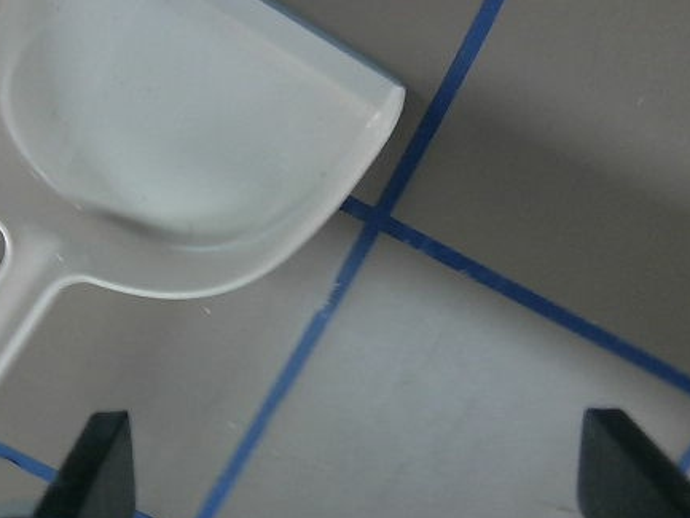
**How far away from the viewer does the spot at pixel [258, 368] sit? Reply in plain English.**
Looking through the camera, the spot at pixel [258, 368] is about 44.1 centimeters away.

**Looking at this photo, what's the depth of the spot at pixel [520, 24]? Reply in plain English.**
Along the camera's viewing axis, the spot at pixel [520, 24] is 39.9 centimeters out.

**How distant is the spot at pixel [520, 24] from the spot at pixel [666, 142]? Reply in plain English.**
In the real scene, the spot at pixel [666, 142] and the spot at pixel [520, 24] are separated by 10.3 centimeters, point to point.

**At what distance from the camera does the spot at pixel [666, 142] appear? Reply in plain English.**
The distance between the camera and the spot at pixel [666, 142] comes out to 41.5 centimeters.

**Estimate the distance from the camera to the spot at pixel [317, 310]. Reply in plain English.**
The spot at pixel [317, 310] appears at a camera distance of 43.3 centimeters.

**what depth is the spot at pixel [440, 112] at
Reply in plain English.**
The spot at pixel [440, 112] has a depth from the camera of 40.9 centimeters.

